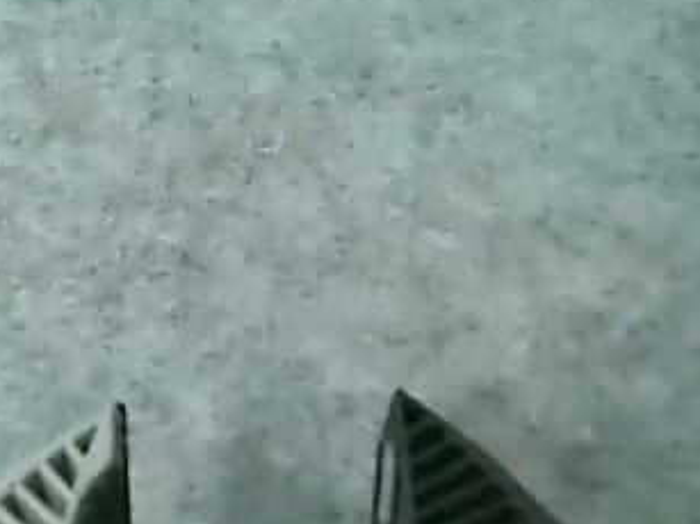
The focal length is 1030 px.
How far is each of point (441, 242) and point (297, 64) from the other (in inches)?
1.44

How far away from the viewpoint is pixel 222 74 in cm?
15.8

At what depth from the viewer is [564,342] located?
0.139m

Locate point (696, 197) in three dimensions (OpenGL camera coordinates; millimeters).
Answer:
(47, 9, -146)

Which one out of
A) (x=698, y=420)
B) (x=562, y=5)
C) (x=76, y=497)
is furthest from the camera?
(x=562, y=5)

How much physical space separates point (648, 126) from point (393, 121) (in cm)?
3.5

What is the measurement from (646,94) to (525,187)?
0.023 meters

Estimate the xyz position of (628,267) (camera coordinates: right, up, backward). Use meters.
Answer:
(0.037, -0.001, -0.143)

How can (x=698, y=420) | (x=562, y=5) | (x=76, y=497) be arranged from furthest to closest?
(x=562, y=5) → (x=698, y=420) → (x=76, y=497)

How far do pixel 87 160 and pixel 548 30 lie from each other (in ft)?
0.234

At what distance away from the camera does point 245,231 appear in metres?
0.147

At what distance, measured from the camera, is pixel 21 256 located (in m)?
0.148

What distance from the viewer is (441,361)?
13.9cm

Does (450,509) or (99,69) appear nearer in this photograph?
(450,509)

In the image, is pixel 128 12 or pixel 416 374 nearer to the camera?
pixel 416 374

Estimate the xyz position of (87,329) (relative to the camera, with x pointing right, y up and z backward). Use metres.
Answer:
(-0.037, -0.009, -0.143)

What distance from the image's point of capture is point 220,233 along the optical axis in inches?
5.80

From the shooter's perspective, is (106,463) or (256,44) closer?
(106,463)

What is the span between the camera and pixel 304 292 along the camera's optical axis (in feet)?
0.470

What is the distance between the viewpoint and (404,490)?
0.110 metres

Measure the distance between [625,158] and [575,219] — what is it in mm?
12

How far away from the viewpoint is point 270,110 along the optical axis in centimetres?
15.5

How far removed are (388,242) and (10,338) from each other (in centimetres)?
5.5
